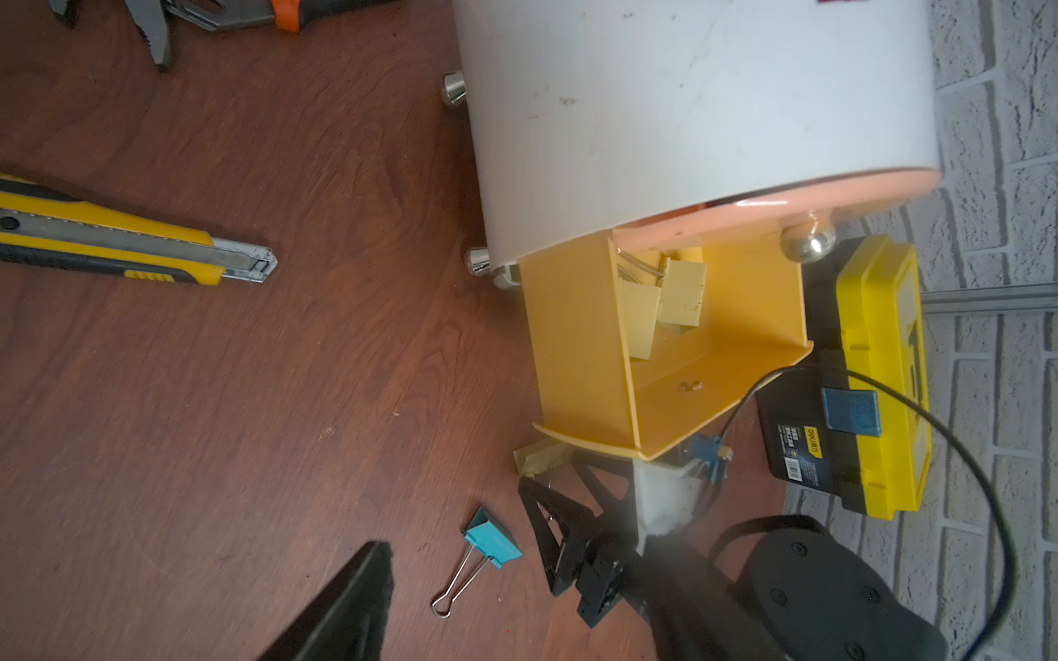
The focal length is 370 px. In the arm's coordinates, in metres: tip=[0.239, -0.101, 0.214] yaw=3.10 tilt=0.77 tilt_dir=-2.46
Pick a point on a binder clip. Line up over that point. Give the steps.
Binder clip: at (486, 535)
Where the gripper would land: (350, 418)
Error right in the picture ≈ 0.104 m
Error up in the picture ≈ -0.103 m
Picture right, in the arm's axes = (cos(yaw), sin(yaw)) = (cos(3.10), sin(3.10)) = (-0.999, 0.042)
Picture up, in the arm's axes = (-sin(yaw), cos(yaw)) = (-0.042, -0.999)
Move = error right × picture right + error up × picture up = 0.104 × (-0.999, 0.042) + (-0.103) × (-0.042, -0.999) = (-0.100, 0.107) m
Target = tip + move = (0.239, -0.101) + (-0.100, 0.107) = (0.139, 0.006) m
Distance to move = √((-0.100)² + 0.107²) = 0.146 m
Already lined up (within 0.02 m)? 0.146 ≥ 0.02, so no
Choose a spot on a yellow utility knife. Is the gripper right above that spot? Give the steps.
Yellow utility knife: at (90, 235)
Where the gripper would land: (350, 418)
Error right in the picture ≈ -0.119 m
Error up in the picture ≈ 0.099 m
Picture right, in the arm's axes = (cos(yaw), sin(yaw)) = (cos(3.10), sin(3.10)) = (-0.999, 0.042)
Picture up, in the arm's axes = (-sin(yaw), cos(yaw)) = (-0.042, -0.999)
Move = error right × picture right + error up × picture up = -0.119 × (-0.999, 0.042) + 0.099 × (-0.042, -0.999) = (0.115, -0.104) m
Target = tip + move = (0.239, -0.101) + (0.115, -0.104) = (0.354, -0.205) m
Distance to move = √(0.115² + (-0.104)²) = 0.155 m
Lined up (within 0.02 m)? 0.155 ≥ 0.02, so no
